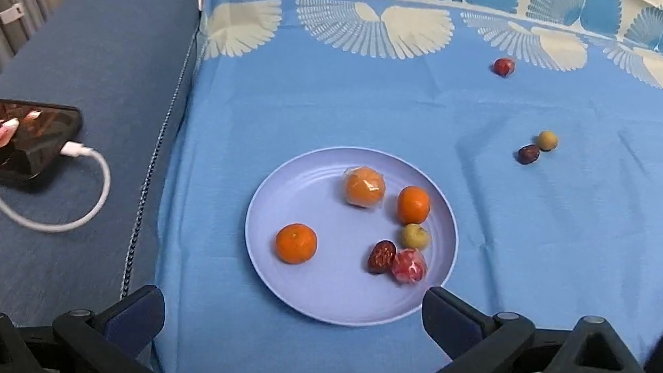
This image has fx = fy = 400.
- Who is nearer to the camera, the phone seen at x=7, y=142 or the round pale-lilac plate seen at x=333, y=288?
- The phone
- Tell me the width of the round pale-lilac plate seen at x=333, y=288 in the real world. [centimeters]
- About 19.7cm
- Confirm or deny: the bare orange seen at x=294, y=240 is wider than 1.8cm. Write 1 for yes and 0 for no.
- 1
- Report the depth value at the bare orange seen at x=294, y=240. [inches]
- About 13.6in
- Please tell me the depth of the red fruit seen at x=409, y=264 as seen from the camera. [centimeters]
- About 32.8cm
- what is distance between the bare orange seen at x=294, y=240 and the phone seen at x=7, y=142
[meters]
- About 0.253m
